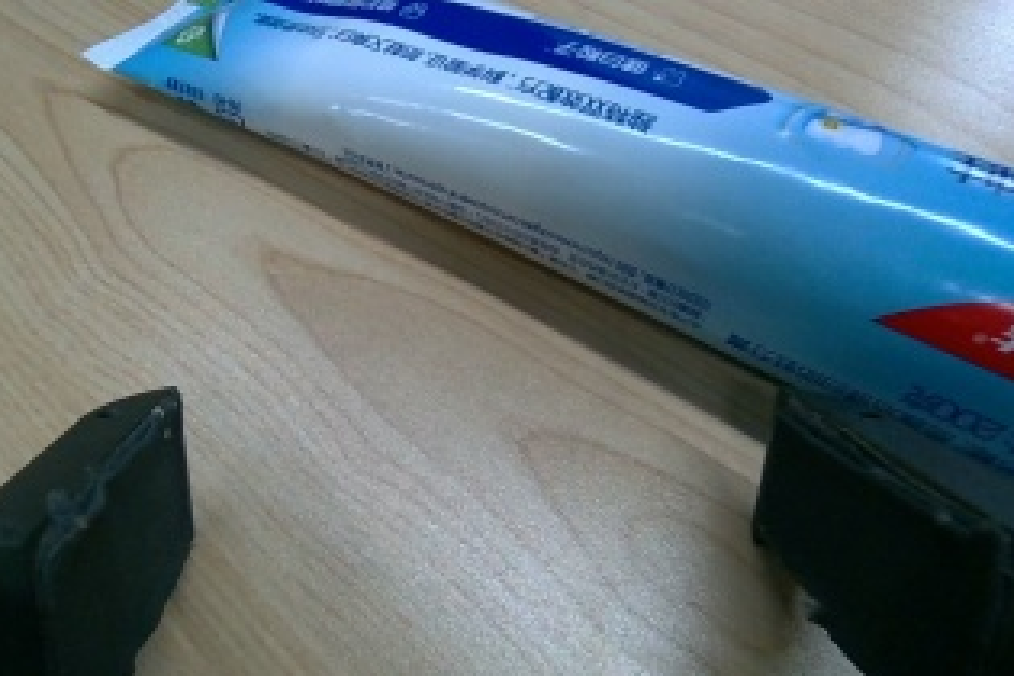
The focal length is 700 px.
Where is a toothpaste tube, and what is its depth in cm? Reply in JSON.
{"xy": [870, 262], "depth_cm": 8.9}
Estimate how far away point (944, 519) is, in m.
0.06
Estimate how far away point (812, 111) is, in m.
0.10
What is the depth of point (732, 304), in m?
0.10
